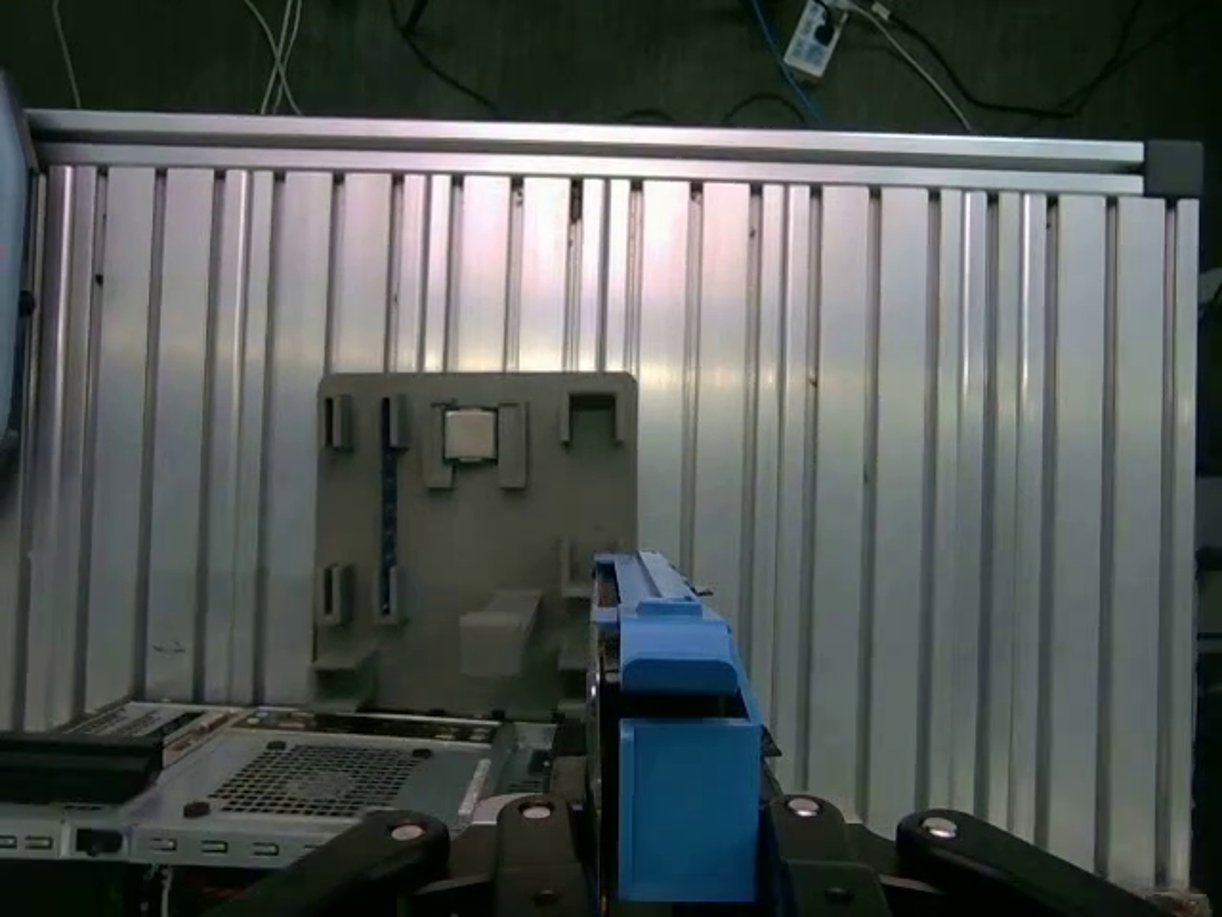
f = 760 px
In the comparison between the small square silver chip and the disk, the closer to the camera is the disk.
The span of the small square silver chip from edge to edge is 0.032 m.
